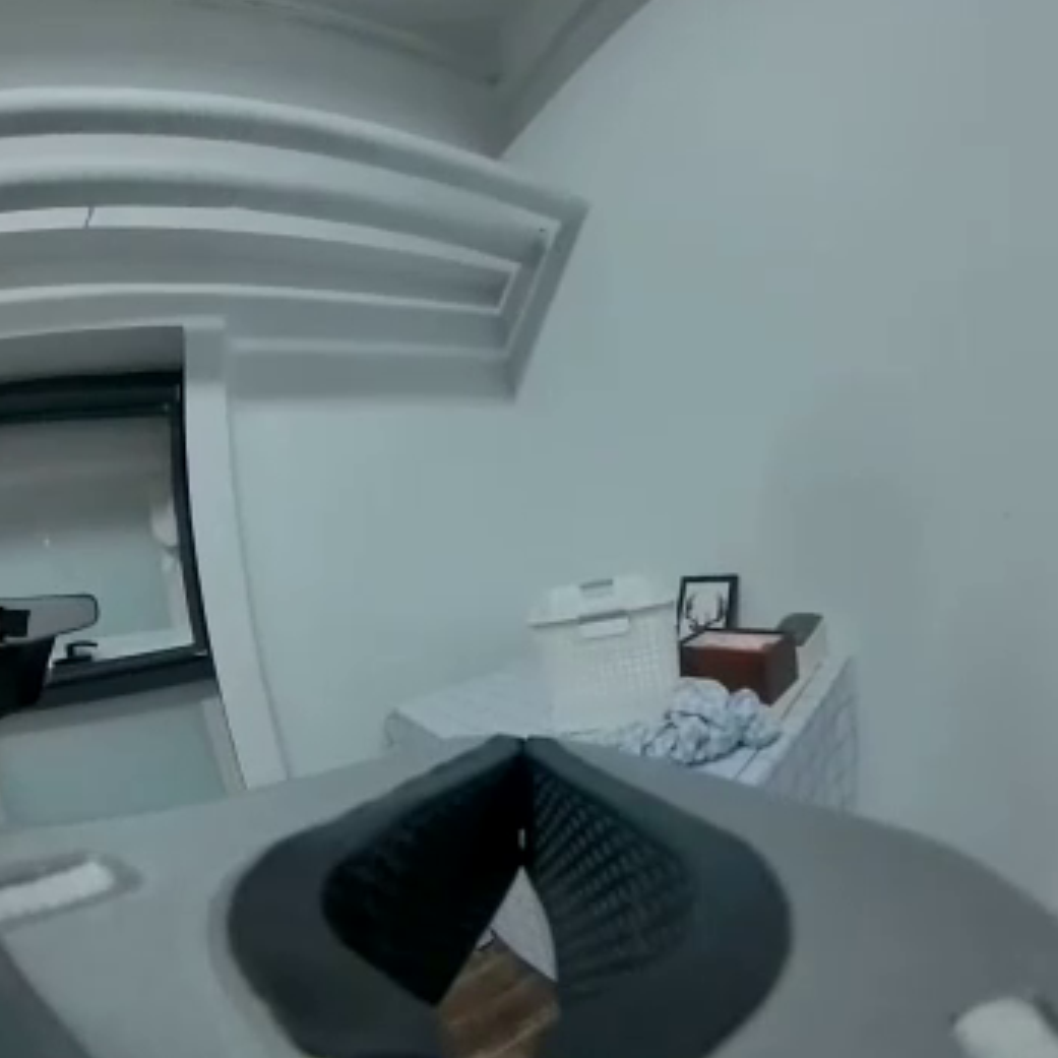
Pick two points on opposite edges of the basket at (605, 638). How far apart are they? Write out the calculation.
Actual size ≈ 22.9 cm
Edges: (541, 665), (673, 643)
Size in the image = √((673 − 541)² + (665 − 643)²) = 134 px
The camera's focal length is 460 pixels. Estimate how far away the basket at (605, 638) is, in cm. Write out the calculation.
Depth = focal length × actual size ÷ size in the image = 460 × 22.9 ÷ 134 = 78.6 cm
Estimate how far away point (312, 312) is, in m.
1.307
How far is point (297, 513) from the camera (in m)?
1.209
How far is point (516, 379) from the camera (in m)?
1.651
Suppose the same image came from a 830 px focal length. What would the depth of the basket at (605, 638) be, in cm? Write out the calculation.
Depth = focal length × actual size ÷ size in the image = 830 × 22.9 ÷ 134 = 141.8 cm
